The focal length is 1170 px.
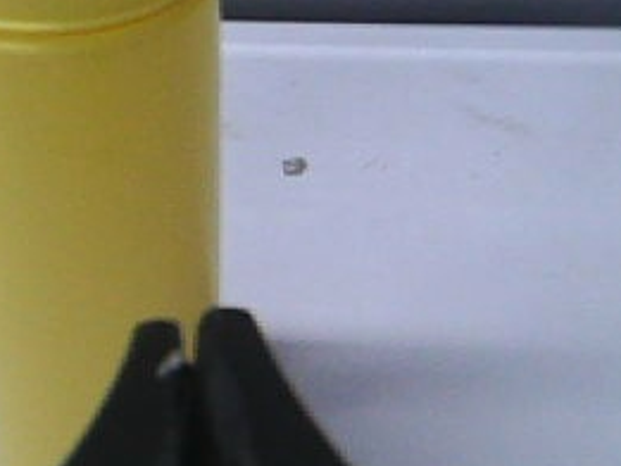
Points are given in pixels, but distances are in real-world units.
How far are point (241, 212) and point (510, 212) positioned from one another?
8.6 cm

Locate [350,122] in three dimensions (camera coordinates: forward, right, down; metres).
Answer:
(0.421, 0.015, -0.039)

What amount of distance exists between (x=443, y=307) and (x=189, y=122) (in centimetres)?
15.2

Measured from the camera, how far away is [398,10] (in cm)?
47.4

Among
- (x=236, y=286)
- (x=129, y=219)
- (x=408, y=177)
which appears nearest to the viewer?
(x=129, y=219)

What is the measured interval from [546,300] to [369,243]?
55 mm

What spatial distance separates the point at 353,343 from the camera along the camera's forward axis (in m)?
0.343

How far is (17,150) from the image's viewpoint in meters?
0.209

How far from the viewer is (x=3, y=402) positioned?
264mm

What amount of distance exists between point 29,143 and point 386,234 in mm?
186

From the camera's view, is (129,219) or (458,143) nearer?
(129,219)

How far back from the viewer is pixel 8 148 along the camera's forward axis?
0.209 metres

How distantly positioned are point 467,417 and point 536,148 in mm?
122

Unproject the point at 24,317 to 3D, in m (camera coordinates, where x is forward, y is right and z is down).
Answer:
(0.242, -0.059, 0.018)

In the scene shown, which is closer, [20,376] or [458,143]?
[20,376]

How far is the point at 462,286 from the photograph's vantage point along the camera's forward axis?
0.362m

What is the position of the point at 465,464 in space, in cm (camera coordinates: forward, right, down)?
(31.5, 3.9, 5.8)

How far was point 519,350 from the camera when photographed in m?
0.345

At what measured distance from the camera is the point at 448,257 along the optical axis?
371 millimetres

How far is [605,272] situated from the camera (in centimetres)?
37.1

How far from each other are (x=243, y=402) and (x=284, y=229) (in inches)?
11.10

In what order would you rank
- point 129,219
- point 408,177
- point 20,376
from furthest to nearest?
point 408,177 > point 20,376 > point 129,219
